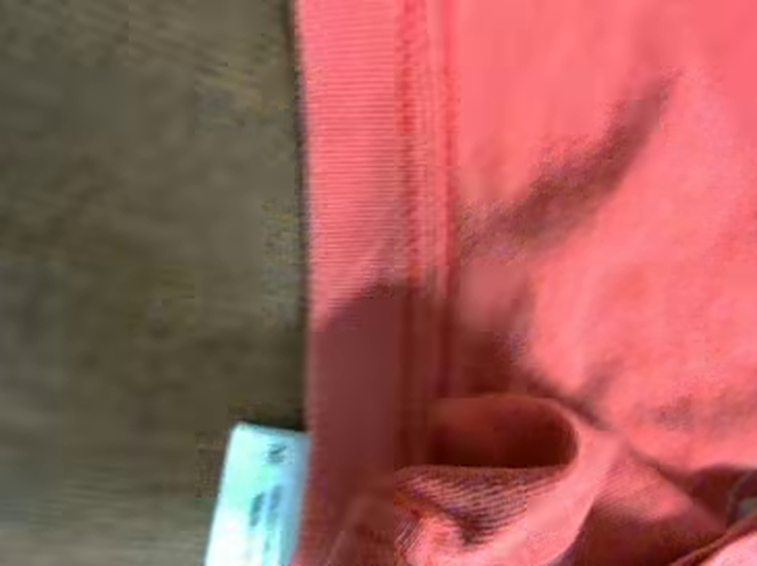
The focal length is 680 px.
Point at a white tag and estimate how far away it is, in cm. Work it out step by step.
Pixel: (258, 508)
Opposite edges: (212, 522), (295, 539)
Apparent span = √((295 - 212)² + (539 - 522)²) = 85 px
Physical span ≈ 1.3 cm
Distance = focal length × physical span / apparent span = 680 × 1.3 / 85 = 10.4 cm
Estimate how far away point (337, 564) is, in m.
0.11
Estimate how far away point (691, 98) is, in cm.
11.5
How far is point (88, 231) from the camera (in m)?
0.09
